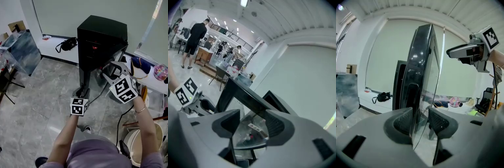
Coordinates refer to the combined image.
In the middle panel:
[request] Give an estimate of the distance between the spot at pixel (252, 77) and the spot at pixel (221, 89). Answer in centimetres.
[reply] 112.7
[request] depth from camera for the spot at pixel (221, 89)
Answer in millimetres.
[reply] 1516
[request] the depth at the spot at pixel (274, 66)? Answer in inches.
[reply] 56.4
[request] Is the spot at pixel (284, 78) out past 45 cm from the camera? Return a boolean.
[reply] True
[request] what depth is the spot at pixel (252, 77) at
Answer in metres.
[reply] 1.715
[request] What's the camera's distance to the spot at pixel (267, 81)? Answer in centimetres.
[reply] 136.7
